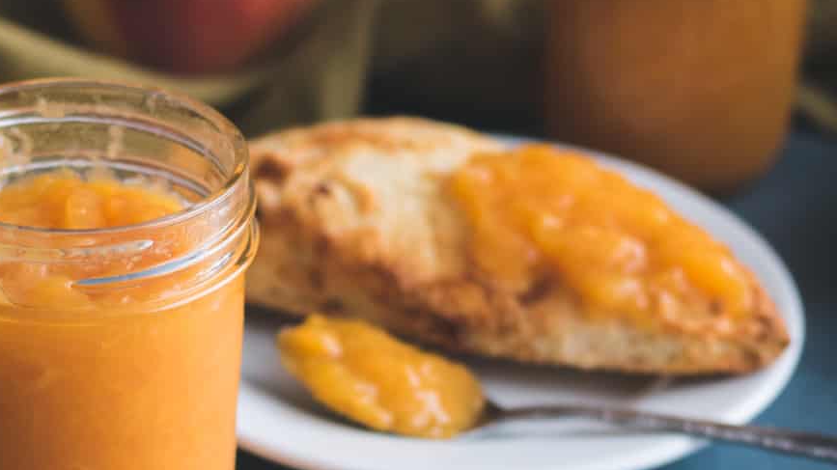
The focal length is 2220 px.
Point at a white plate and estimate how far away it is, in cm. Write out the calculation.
Position in the image: (520, 445)
Edges: (242, 445), (803, 334)
Size in pixels = sqrt((803 - 242)^2 + (445 - 334)^2) = 572 px
Physical size: about 12.3 cm
Distance = focal length * physical size / size in pixels = 2220 * 12.3 / 572 = 47.7 cm
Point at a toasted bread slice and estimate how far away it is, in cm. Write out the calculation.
Position in the image: (428, 270)
Edges: (257, 187), (757, 368)
Size in pixels = sqrt((757 - 257)^2 + (368 - 187)^2) = 532 px
Physical size: about 12.3 cm
Distance = focal length * physical size / size in pixels = 2220 * 12.3 / 532 = 51.3 cm
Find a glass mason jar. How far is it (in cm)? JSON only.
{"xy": [72, 363], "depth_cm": 39.9}
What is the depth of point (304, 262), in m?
0.520
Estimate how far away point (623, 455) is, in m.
0.468
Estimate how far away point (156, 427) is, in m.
0.410
